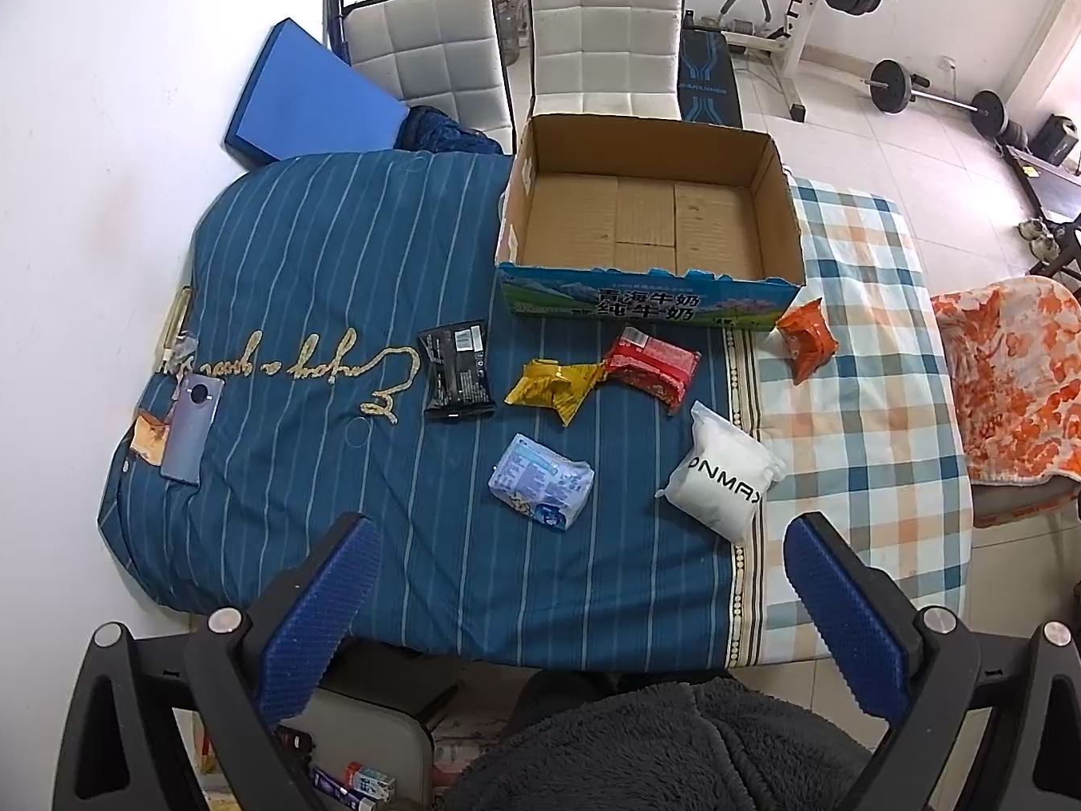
**Question:** Which side of the black packet at 455,349 needs a block so the red snack packet at 637,359 can't slide sideways into it, right or left, from the camera's view?
**Answer:** right

**Question:** If a robot misplaced the red snack packet at 637,359 onto the black packet at 455,349's location, which direction in the image fixes it, left or right?
**Answer:** right

